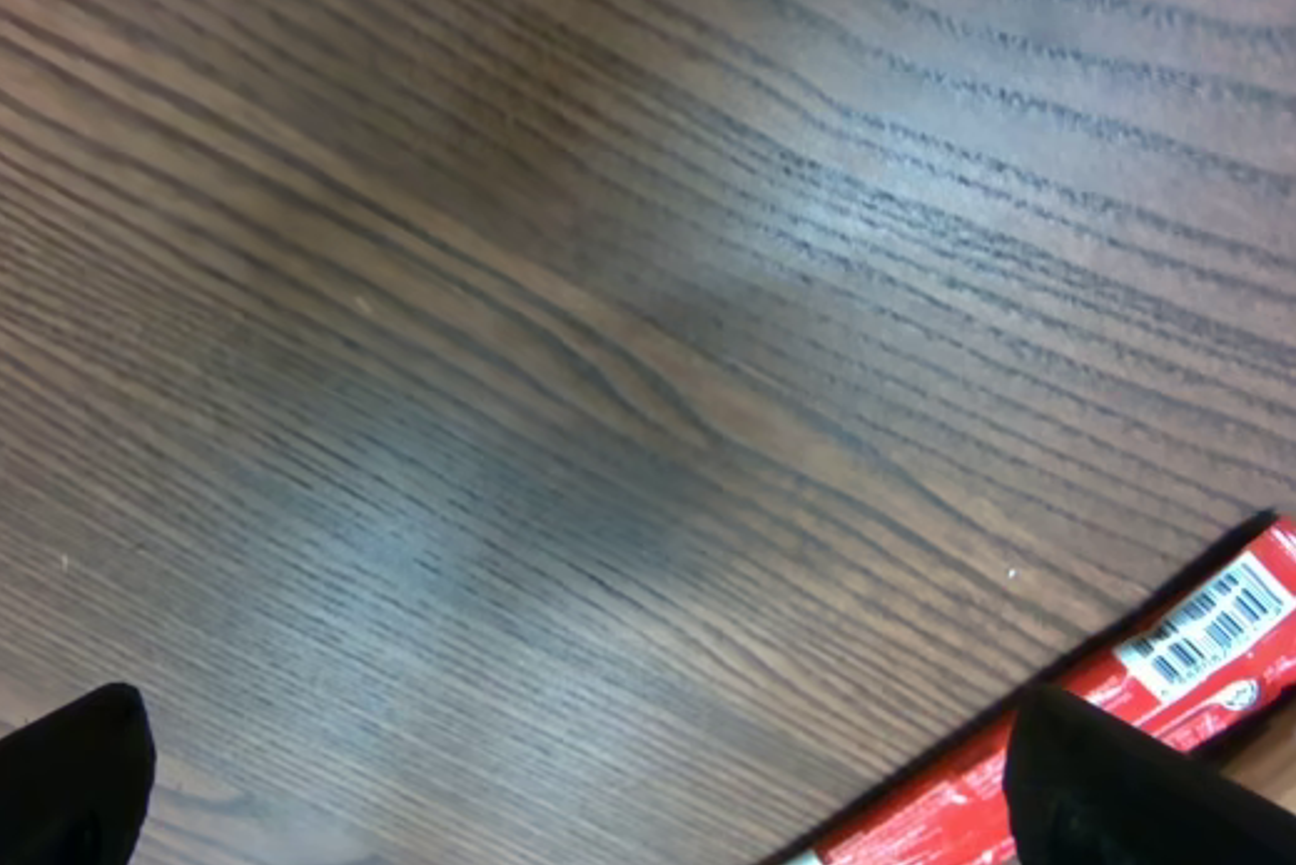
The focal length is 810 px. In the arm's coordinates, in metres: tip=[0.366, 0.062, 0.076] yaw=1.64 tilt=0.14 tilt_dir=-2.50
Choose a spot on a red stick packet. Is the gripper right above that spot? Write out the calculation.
Red stick packet: at (1257, 629)
Going straight down, the gripper lands at: (593, 472)
Gap right in the picture ~ 0.140 m
Gap up in the picture ~ -0.028 m
Picture right, in the arm's axes = (cos(yaw), sin(yaw)) = (cos(1.64), sin(1.64)) = (-0.069, 0.998)
Picture up, in the arm's axes = (-sin(yaw), cos(yaw)) = (-0.998, -0.069)
Move = gap right * picture right + gap up * picture up = 0.140 * (-0.069, 0.998) + (-0.028) * (-0.998, -0.069) = (0.018, 0.142) m
Goal = tip + move = (0.366, 0.062) + (0.018, 0.142) = (0.384, 0.204) m
Length of the move = sqrt(0.018**2 + 0.142**2) = 0.143 m
Lined up (within 0.02 m)? 0.143 >= 0.02, so no
